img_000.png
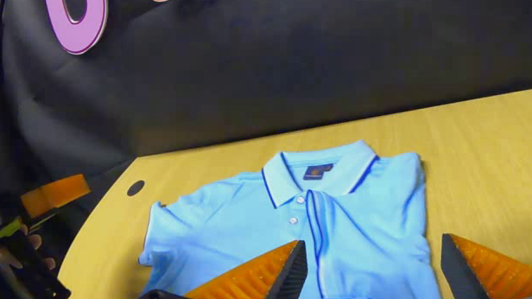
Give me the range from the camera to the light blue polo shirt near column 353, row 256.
About 0.242 m

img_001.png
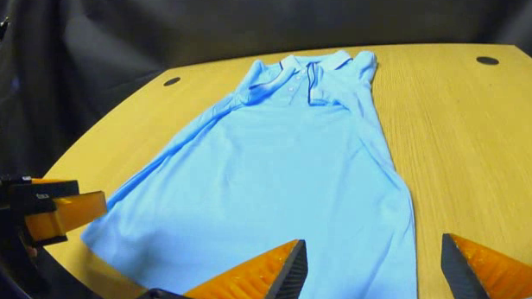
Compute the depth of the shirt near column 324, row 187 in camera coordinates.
About 0.305 m

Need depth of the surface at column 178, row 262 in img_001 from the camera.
About 0.276 m

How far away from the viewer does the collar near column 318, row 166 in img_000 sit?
About 0.394 m

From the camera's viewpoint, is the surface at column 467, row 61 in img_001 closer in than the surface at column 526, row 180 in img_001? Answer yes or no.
No

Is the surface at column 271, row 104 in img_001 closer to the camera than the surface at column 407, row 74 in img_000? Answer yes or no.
No

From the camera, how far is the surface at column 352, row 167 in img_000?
About 0.349 m

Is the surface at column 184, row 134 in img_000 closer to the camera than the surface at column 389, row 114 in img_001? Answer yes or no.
No

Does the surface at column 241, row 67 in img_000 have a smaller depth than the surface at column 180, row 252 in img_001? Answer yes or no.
No

